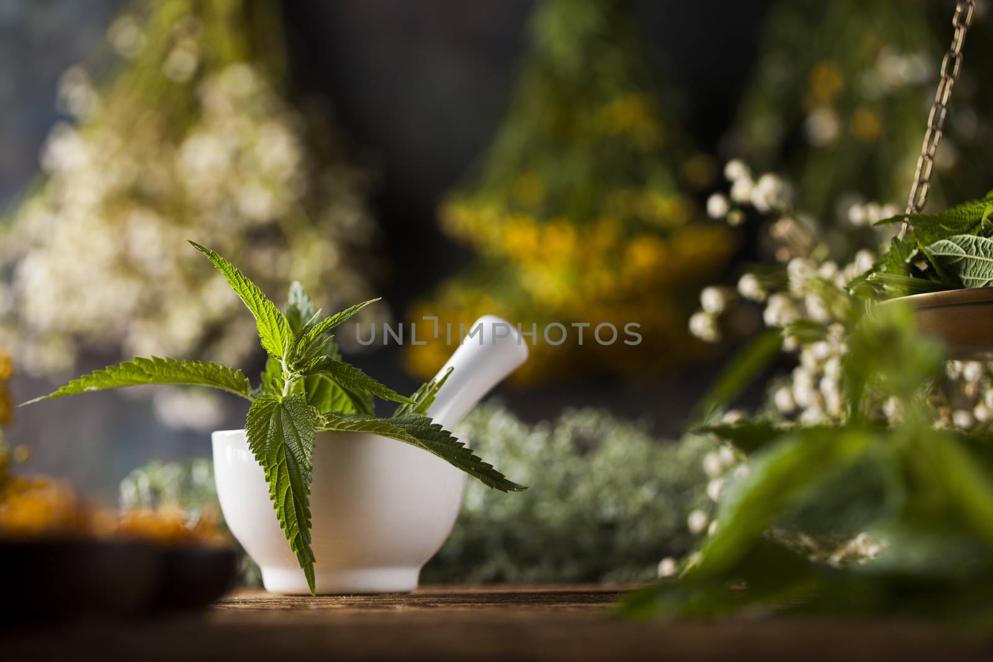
Query: Can you tell how far the leafy green plant located at (299,400) is from the camera?
Options: 0.503m | 0.295m
Result: 0.503m
